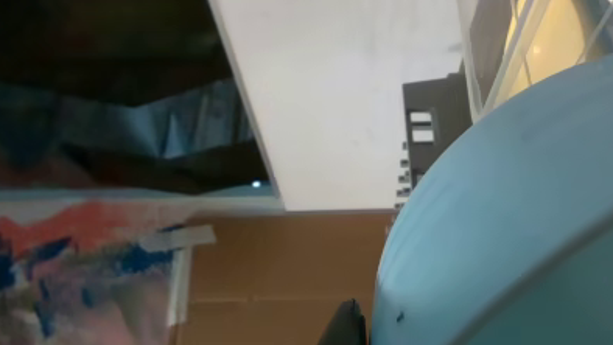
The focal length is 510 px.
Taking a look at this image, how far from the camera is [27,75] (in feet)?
3.613

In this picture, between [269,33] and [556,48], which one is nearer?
[556,48]

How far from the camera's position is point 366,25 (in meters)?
0.709

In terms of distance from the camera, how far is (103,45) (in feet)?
3.302

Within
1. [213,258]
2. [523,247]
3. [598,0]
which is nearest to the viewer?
[523,247]

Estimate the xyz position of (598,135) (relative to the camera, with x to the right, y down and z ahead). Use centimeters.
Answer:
(4.3, -0.5, 6.9)

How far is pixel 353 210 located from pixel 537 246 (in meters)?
1.256

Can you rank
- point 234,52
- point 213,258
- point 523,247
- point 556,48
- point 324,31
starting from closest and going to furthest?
1. point 523,247
2. point 556,48
3. point 324,31
4. point 234,52
5. point 213,258

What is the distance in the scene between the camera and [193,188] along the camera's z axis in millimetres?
1276

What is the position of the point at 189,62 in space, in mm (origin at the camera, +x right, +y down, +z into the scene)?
(-229, -218, 1030)

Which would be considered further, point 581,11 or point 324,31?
point 324,31

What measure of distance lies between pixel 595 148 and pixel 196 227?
50.64 inches

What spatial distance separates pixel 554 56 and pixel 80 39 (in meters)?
0.893

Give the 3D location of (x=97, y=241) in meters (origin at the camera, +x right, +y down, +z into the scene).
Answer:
(-0.490, 0.163, 1.270)

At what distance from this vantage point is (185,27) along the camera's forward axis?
0.946 m

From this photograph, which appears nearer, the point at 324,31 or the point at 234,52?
the point at 324,31

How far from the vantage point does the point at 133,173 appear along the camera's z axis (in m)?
1.294

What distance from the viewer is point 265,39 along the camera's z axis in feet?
2.486

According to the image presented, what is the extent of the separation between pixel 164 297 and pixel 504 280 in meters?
1.231

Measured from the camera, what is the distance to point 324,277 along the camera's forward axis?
1243 millimetres

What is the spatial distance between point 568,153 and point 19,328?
1354 millimetres

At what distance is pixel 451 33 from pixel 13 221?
44.55 inches

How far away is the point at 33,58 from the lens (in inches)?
41.64
